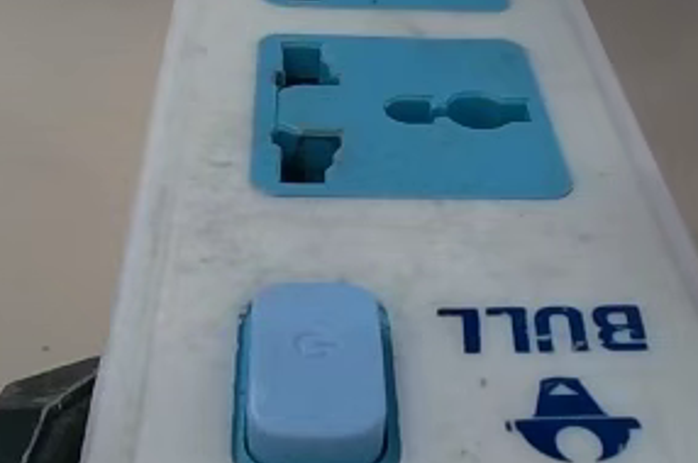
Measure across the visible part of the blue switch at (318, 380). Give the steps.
True size ~ 1.1 cm
Edge pixels: (240, 380), (391, 380)
Size in pixels = 391 - 240 = 151 px
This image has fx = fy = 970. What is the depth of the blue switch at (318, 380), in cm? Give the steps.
Distance from the camera = focal length * true size / size in pixels = 970 * 1.1 / 151 = 7.1 cm
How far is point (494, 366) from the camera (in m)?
0.07
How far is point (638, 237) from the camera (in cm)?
8.4
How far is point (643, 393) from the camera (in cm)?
7.1
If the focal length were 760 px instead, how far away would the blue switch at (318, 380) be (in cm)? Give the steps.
Distance from the camera = focal length * true size / size in pixels = 760 * 1.1 / 151 = 5.5 cm
